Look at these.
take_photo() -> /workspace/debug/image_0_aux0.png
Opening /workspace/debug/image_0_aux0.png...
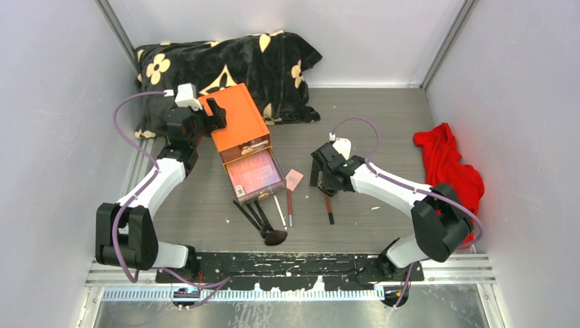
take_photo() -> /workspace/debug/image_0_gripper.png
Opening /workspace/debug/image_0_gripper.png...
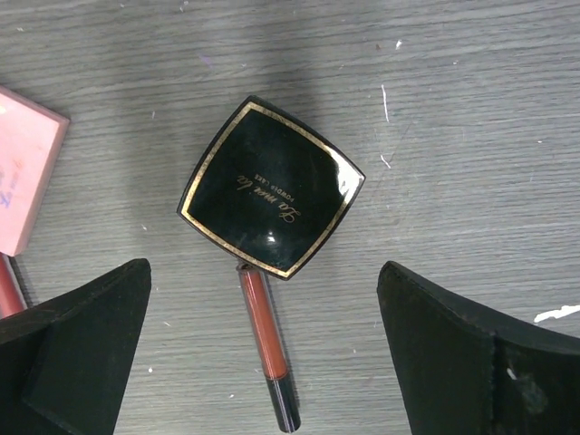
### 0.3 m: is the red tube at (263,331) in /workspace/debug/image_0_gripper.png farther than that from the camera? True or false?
False.

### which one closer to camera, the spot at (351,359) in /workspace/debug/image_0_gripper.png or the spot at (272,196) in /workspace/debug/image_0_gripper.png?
spot at (272,196) in /workspace/debug/image_0_gripper.png

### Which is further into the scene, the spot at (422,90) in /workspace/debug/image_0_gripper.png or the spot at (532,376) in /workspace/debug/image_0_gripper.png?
spot at (422,90) in /workspace/debug/image_0_gripper.png

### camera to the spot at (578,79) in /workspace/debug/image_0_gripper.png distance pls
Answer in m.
0.181

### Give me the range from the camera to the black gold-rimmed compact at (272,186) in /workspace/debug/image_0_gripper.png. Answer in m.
0.167

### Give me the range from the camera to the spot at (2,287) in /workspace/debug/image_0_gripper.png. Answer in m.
0.189

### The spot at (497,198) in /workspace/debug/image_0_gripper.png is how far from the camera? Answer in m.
0.196

